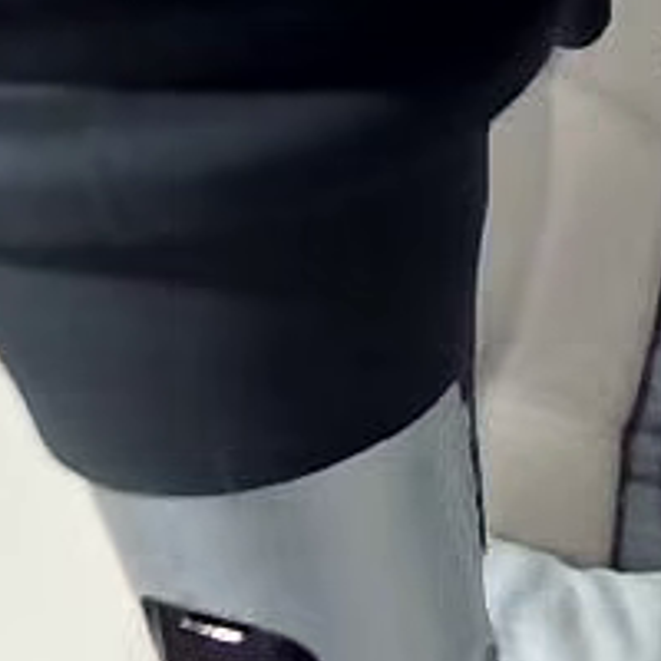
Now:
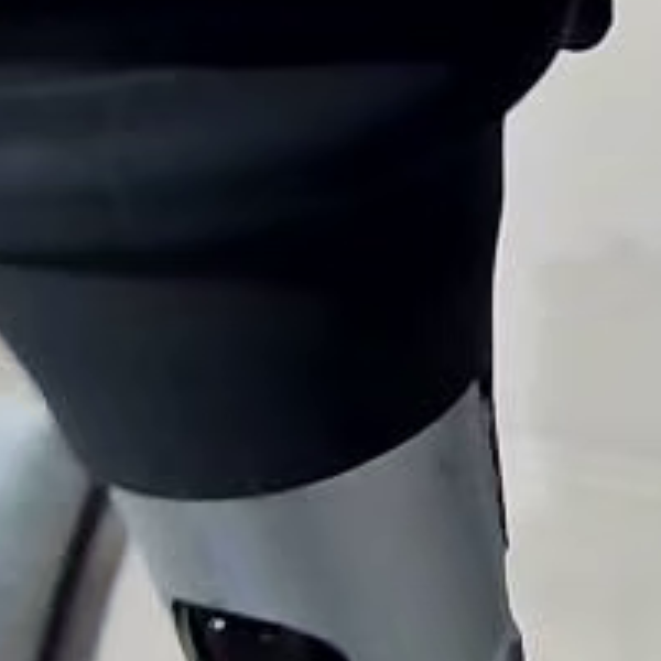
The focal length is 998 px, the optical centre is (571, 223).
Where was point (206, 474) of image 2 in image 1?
on the gripper
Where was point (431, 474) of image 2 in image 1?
on the gripper
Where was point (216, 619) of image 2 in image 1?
on the gripper
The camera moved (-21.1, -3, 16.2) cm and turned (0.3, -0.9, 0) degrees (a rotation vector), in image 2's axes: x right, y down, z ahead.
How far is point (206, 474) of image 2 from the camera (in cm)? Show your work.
Match in image 1: it moves with the camera, so can't triangulate
Depth by eye ≈ 6.4 cm
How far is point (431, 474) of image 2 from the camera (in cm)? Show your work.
Match in image 1: it moves with the camera, so can't triangulate
Depth by eye ≈ 7.0 cm
